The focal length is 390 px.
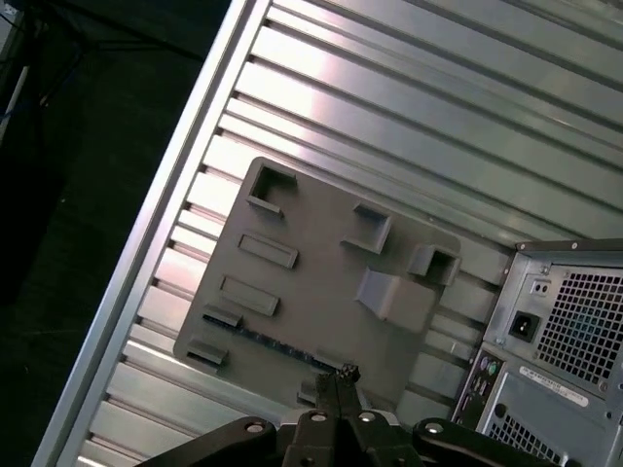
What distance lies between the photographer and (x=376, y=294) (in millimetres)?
272

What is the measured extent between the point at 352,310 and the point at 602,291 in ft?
0.638

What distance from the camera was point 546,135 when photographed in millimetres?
382

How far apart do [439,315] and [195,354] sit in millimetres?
234

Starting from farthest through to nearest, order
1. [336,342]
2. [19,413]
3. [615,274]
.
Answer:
[19,413], [336,342], [615,274]

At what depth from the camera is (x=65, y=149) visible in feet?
3.901

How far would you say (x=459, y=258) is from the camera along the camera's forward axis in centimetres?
33.2

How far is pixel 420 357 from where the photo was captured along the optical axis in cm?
37.3

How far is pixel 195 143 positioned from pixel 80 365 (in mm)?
240

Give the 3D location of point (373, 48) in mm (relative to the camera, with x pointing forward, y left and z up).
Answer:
(384, -63, 191)

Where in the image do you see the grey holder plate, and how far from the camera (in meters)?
[312,272], 0.367 meters

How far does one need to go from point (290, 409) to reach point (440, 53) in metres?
0.379

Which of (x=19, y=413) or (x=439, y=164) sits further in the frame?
(x=19, y=413)

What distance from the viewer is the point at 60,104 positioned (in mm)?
1195

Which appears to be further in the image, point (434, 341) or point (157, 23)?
point (157, 23)

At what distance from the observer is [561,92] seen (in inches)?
15.09

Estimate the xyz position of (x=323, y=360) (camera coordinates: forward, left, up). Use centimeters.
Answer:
(34.6, -1.2, -10.9)

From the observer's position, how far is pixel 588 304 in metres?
0.279
